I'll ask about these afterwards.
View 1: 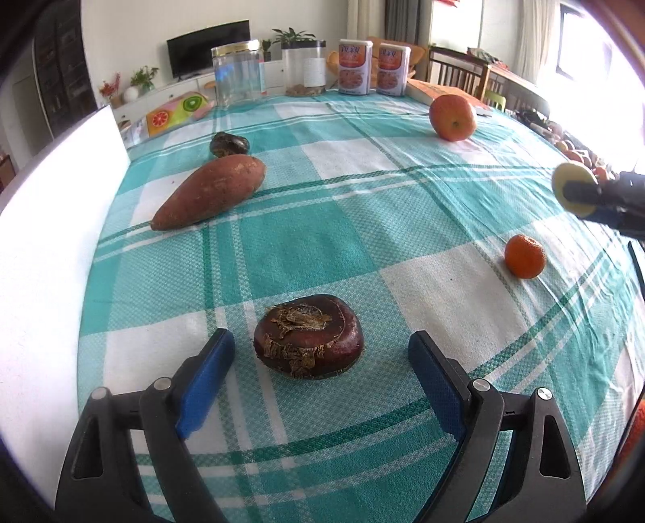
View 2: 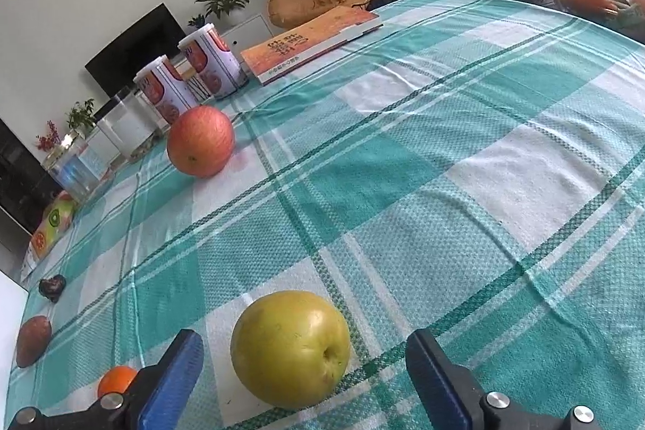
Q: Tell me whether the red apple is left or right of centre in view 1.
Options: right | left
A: right
